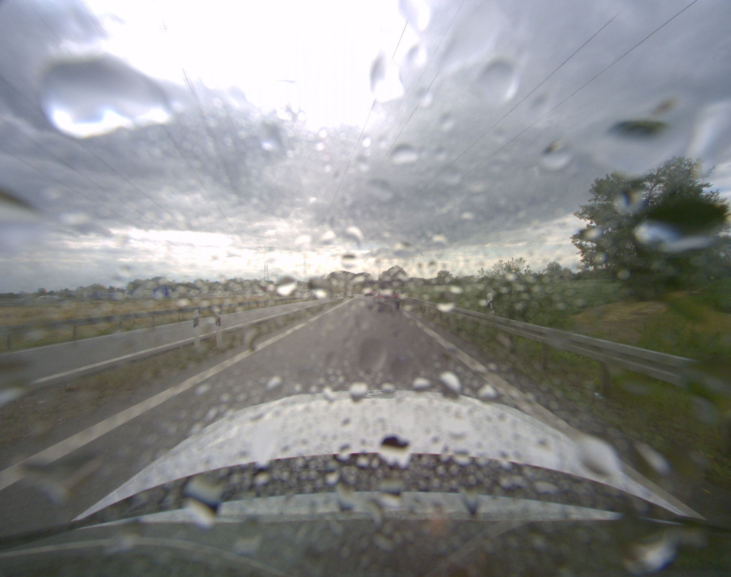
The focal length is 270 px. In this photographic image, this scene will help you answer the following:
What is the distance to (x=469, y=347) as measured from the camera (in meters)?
7.07

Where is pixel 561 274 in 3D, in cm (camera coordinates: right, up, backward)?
(868, 56, -1245)

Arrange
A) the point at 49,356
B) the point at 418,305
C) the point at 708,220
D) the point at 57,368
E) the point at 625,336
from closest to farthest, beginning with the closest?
the point at 57,368
the point at 625,336
the point at 49,356
the point at 418,305
the point at 708,220

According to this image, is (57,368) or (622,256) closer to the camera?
(57,368)

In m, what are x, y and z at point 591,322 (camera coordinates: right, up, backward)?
(20.15, -3.18, -24.94)

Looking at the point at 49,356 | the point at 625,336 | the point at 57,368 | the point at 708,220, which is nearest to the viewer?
the point at 57,368

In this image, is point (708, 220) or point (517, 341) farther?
point (708, 220)

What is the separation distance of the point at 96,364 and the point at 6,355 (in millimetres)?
5216

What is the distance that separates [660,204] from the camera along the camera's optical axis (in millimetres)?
43857

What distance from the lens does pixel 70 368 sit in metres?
5.62

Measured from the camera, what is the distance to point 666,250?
134 feet

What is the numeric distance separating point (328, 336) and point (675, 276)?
72345 mm

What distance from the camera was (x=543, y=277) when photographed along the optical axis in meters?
12.8

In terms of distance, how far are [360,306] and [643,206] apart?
171 ft

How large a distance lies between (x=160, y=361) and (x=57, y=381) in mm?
1522

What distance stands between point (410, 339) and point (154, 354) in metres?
6.62

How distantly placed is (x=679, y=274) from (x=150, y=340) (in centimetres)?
7713

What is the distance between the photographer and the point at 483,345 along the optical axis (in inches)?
269

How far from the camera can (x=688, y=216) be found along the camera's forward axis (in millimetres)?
40991

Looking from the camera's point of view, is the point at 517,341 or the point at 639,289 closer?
the point at 517,341

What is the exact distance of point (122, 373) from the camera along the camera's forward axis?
16.6 ft

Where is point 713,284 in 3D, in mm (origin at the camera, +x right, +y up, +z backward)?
(75821, 424, -60425)

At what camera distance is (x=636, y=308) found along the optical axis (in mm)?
33934
